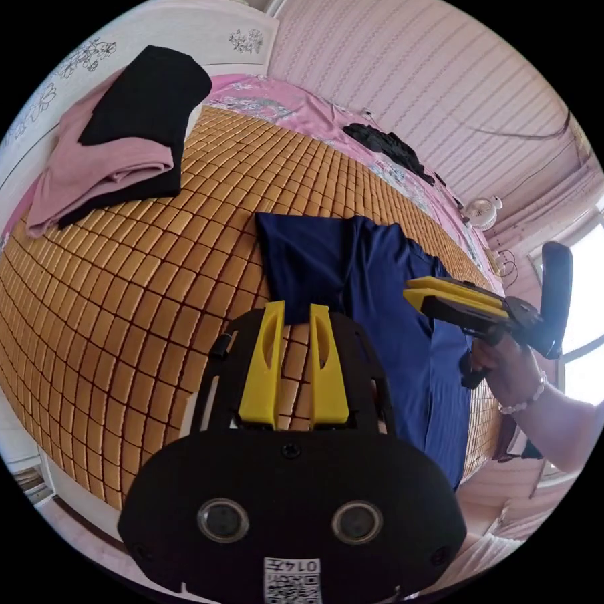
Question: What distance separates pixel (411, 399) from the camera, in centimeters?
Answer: about 28.4 centimeters

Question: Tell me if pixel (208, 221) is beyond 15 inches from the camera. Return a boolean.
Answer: false

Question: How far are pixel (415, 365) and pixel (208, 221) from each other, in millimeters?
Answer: about 443 millimeters

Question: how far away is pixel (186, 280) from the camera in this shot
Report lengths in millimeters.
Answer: about 211 millimeters

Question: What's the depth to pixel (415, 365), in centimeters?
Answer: about 31.3 centimeters

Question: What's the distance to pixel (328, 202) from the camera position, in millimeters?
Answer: about 375 millimeters

